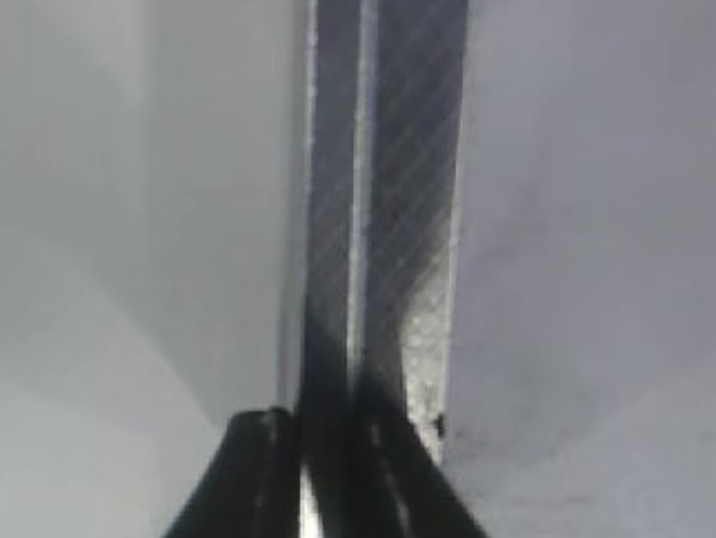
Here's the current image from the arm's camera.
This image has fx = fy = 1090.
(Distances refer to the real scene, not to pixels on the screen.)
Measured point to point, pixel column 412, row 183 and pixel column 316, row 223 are 11 millimeters apart.
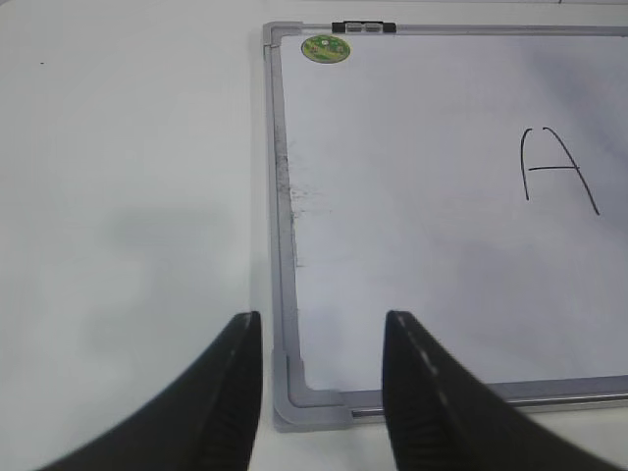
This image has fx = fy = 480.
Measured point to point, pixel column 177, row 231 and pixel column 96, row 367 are 113 millimeters apart.
